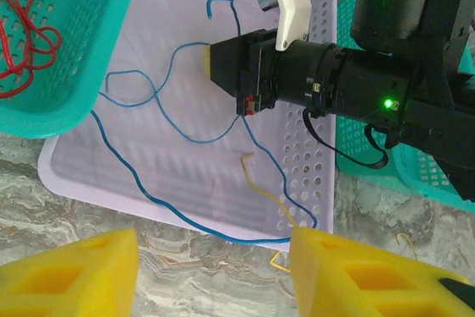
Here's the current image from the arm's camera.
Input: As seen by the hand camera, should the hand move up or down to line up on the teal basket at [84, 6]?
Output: up
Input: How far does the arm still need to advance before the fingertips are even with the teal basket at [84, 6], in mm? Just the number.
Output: 213
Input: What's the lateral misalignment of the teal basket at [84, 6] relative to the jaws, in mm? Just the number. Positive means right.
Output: -105
